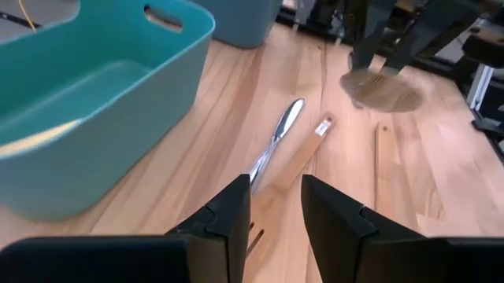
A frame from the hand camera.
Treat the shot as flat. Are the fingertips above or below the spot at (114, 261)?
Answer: Above.
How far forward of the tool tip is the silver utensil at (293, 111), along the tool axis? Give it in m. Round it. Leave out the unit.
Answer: 0.30
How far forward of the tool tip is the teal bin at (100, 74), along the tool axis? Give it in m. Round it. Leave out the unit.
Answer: 0.28
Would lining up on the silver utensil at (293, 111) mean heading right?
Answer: Yes.
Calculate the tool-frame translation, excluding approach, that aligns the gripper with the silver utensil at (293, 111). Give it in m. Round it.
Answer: right 0.05, then down 0.03
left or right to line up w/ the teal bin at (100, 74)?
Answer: left
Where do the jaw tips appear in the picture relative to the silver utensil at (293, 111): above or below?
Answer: Below.
